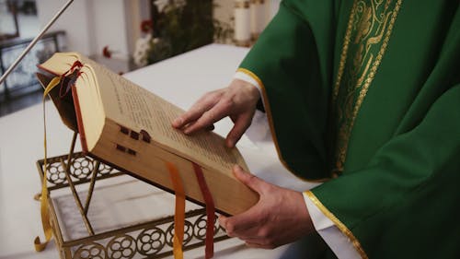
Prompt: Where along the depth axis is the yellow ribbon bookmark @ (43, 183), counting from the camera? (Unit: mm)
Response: approximately 1189 millimetres

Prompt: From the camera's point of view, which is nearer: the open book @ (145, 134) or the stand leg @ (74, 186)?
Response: the open book

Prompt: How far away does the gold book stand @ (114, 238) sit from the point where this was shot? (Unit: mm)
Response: approximately 1141 millimetres

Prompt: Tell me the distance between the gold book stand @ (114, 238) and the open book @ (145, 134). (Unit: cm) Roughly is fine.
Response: approximately 18 centimetres

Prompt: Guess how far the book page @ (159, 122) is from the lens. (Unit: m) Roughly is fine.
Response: approximately 1.16 metres

